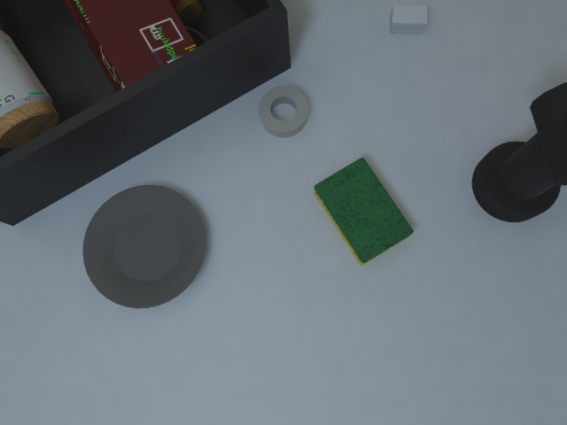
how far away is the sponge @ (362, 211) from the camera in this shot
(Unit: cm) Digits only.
56.8
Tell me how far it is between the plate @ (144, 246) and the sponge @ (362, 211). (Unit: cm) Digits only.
26.1
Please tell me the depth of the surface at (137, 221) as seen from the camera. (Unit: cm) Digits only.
60.3
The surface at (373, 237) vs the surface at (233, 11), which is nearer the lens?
surface at (373, 237)
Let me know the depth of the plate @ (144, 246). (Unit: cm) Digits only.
59.6
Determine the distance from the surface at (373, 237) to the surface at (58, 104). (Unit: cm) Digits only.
43.5
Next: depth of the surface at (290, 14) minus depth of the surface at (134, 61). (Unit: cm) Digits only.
12.6
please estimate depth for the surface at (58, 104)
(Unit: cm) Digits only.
64.5
